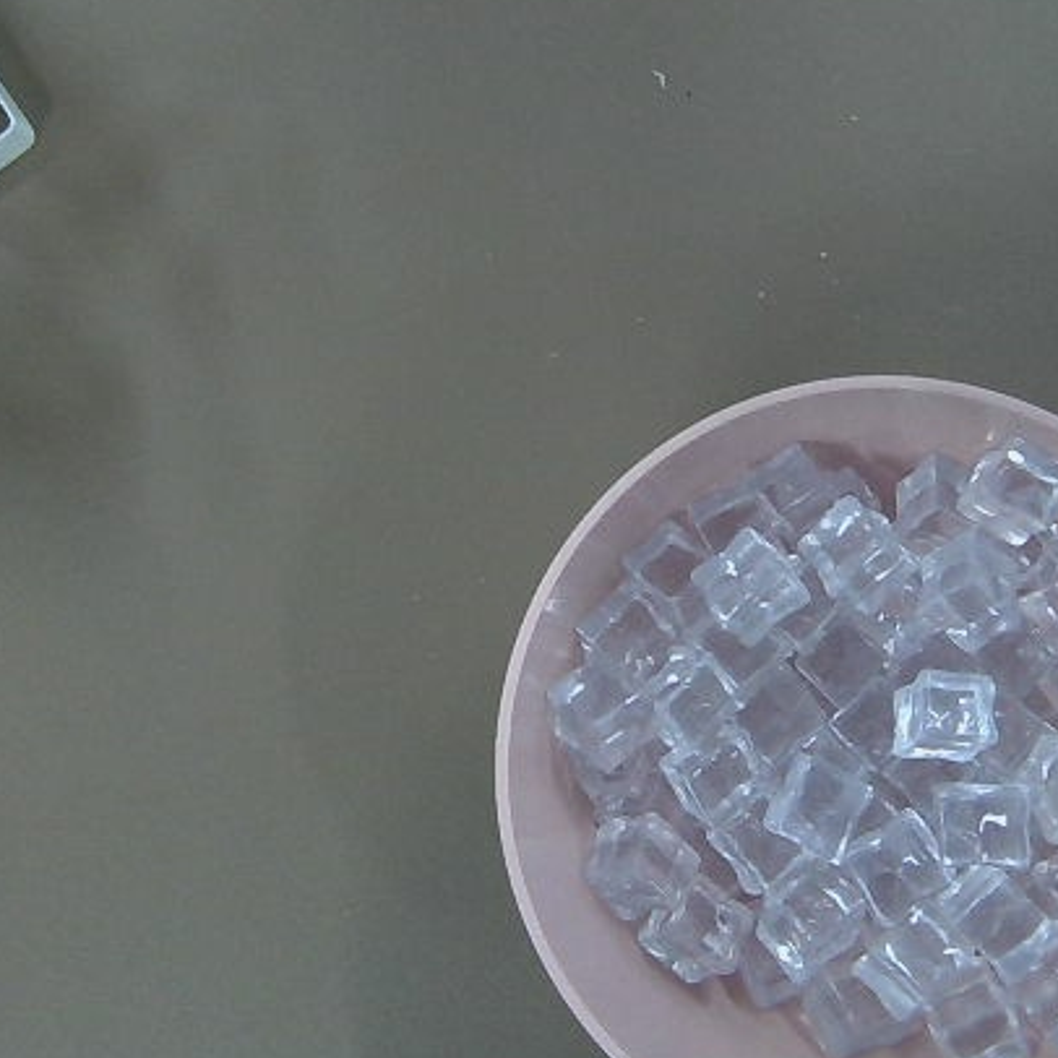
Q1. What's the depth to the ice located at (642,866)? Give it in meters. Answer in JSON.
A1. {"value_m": 0.345}

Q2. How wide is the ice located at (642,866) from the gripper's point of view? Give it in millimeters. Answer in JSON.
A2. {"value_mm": 30}

